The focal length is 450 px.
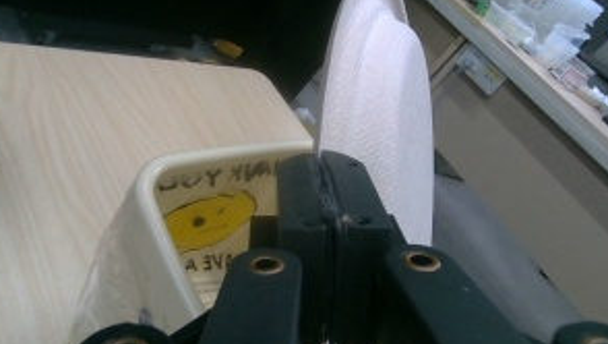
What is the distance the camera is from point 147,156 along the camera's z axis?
0.419m

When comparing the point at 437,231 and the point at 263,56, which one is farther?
the point at 437,231

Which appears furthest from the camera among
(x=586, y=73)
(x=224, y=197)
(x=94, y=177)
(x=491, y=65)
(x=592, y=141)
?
(x=586, y=73)

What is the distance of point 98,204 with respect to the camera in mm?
355

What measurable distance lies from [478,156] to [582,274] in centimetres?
45.0

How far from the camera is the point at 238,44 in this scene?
1391 mm

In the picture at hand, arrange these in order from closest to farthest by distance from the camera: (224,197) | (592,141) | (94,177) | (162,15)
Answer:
(224,197) < (94,177) < (162,15) < (592,141)

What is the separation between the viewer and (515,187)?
4.799 ft

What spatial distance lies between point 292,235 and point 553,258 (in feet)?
5.156

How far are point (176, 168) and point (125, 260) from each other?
5.0 cm

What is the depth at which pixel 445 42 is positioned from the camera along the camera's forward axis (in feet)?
4.975

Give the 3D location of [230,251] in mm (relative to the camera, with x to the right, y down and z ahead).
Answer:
(-58, 62, 350)

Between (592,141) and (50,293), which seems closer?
(50,293)

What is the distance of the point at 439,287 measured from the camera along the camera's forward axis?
66 millimetres

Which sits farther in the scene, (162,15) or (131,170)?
(162,15)

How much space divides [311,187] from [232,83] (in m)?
0.513

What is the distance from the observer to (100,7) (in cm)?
105.9

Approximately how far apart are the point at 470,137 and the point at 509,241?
0.815m

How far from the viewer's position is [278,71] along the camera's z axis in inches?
58.02

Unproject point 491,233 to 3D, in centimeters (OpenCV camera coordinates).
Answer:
(82.7, 27.0, 206.2)

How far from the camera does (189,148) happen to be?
45.8 cm

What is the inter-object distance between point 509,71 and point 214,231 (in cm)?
131.6

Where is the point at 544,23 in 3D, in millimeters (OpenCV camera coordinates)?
(807, -498, 1542)
